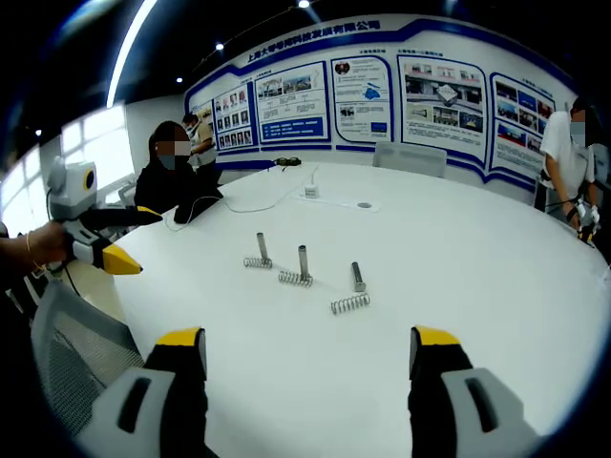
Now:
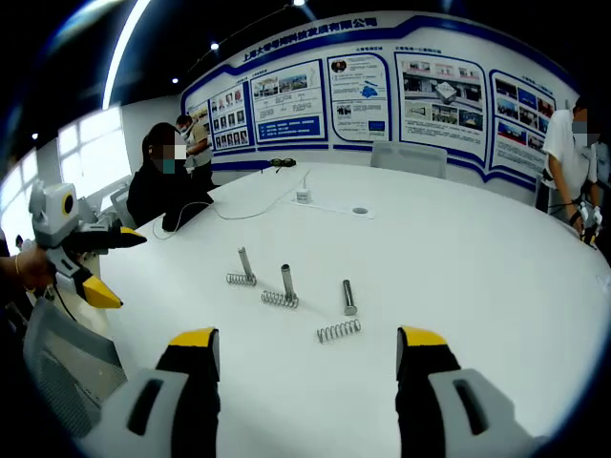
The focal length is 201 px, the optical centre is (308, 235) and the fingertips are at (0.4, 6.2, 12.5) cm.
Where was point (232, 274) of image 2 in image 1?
[249, 258]
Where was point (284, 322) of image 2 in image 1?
[299, 299]
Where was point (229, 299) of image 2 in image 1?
[246, 281]
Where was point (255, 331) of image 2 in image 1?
[272, 307]
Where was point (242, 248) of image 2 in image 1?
[260, 232]
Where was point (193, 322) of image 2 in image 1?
[208, 306]
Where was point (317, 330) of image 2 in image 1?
[331, 303]
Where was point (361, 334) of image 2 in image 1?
[371, 307]
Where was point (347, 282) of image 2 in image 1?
[355, 264]
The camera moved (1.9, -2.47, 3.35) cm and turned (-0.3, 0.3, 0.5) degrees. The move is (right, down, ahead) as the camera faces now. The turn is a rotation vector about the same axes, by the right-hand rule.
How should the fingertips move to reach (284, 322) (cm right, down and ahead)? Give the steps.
In image 1: (299, 299)
Lens distortion: too large to triangulate
Estimated depth: about 24.2 cm
Right of the camera: about -3.1 cm
Down from the camera: about 11.1 cm
From the fingertips = (right, down, depth) - fingertips = (-3.1, 11.1, 24.2) - (0.4, 6.2, 12.5) = (-3.5, 4.9, 11.7) cm
Between the fingers? no
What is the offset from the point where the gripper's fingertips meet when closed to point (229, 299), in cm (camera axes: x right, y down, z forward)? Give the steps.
In image 1: (246, 281)
Lens distortion: too large to triangulate
Estimated depth: about 27.9 cm
Right of the camera: about -12.1 cm
Down from the camera: about 9.6 cm
From the fingertips = (right, down, depth) - fingertips = (-12.1, 9.6, 27.9) - (0.4, 6.2, 12.5) = (-12.5, 3.4, 15.4) cm
Between the fingers? no
